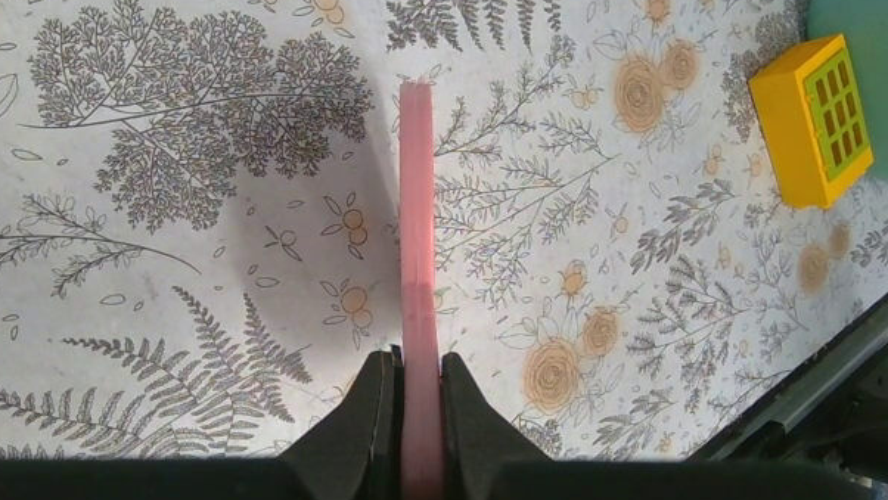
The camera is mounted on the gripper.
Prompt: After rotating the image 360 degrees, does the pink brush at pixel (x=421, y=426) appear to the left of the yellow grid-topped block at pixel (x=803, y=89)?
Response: yes

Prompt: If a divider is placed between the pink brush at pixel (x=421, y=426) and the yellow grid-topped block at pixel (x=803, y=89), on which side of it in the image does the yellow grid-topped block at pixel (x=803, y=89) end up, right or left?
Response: right

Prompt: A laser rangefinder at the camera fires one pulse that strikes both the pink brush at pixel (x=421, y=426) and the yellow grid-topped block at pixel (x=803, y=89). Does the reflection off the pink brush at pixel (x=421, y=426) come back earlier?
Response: yes

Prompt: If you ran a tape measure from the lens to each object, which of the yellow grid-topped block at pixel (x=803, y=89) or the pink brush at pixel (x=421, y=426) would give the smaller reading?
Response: the pink brush

